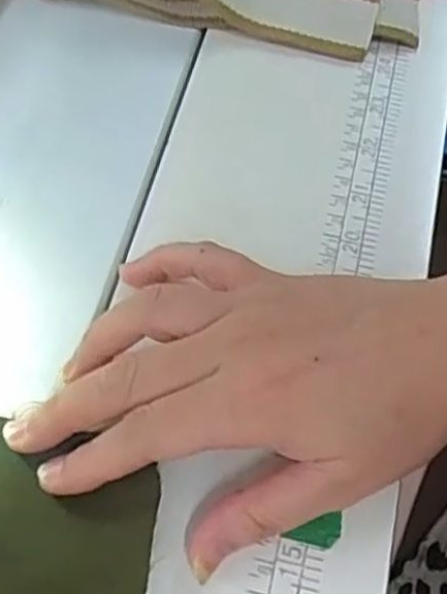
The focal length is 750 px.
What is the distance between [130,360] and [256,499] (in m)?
0.060

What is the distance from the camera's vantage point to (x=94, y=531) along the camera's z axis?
25.0 centimetres

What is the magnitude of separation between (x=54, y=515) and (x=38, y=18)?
237 millimetres

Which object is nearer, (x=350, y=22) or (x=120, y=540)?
(x=120, y=540)

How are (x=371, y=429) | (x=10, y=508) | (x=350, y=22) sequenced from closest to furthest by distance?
1. (x=371, y=429)
2. (x=10, y=508)
3. (x=350, y=22)

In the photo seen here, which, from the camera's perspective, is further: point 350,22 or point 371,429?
point 350,22

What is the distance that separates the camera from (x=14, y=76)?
13.66 inches

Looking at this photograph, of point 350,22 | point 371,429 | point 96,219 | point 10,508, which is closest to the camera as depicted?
point 371,429

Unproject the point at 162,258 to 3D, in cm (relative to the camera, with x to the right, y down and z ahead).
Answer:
(-2.3, -1.5, 28.5)

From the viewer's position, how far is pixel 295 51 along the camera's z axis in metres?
0.356

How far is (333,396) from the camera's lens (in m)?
0.229

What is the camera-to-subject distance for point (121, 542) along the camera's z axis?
0.246m

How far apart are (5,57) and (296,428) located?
23.1cm

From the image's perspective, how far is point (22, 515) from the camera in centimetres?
25.4

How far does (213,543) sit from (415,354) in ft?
0.289

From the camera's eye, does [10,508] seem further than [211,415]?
Yes

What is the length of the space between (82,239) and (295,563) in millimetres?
152

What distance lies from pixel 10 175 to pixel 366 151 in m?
0.156

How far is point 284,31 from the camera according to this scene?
352mm

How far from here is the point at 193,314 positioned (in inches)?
9.98

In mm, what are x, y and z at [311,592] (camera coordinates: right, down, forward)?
(29, 97, 245)

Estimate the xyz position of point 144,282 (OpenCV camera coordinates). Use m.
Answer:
(-0.030, -0.006, 0.290)

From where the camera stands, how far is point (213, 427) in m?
0.231
